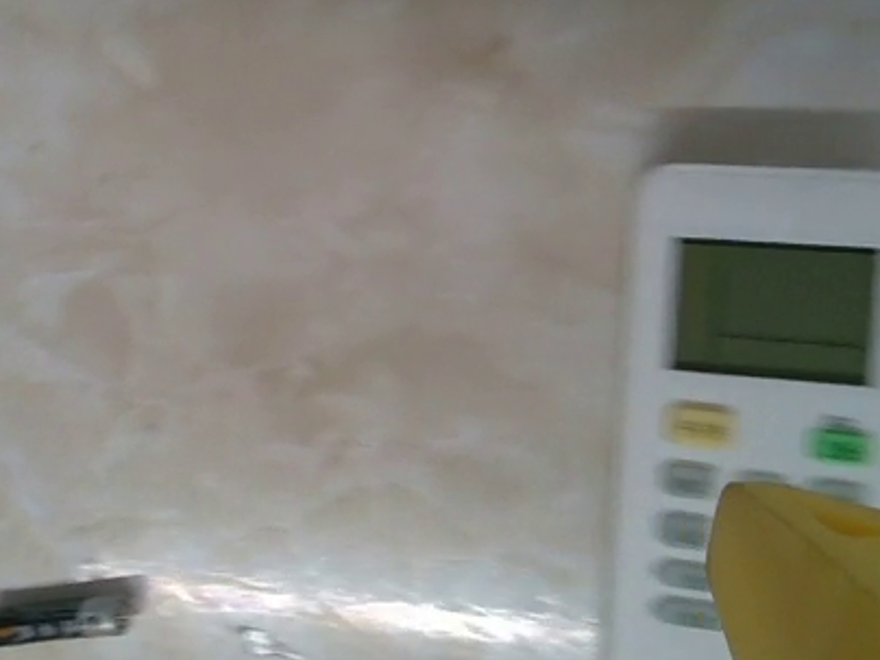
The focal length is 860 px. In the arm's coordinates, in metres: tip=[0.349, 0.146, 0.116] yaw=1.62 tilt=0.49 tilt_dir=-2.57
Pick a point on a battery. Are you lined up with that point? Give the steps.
Battery: at (55, 615)
Spot straight below the gripper: (459, 342)
Offset right in the image ≈ -0.103 m
Offset up in the image ≈ -0.074 m
Image right, in the arm's axes = (cos(yaw), sin(yaw)) = (cos(1.62), sin(1.62)) = (-0.049, 0.999)
Image up, in the arm's axes = (-sin(yaw), cos(yaw)) = (-0.999, -0.049)
Move = offset right × image right + offset up × image up = -0.103 × (-0.049, 0.999) + (-0.074) × (-0.999, -0.049) = (0.079, -0.099) m
New position = tip + move = (0.349, 0.146) + (0.079, -0.099) = (0.428, 0.047) m
Length of the move = √(0.079² + (-0.099)²) = 0.127 m
Lined up (within 0.02 m)? 0.127 ≥ 0.02, so no
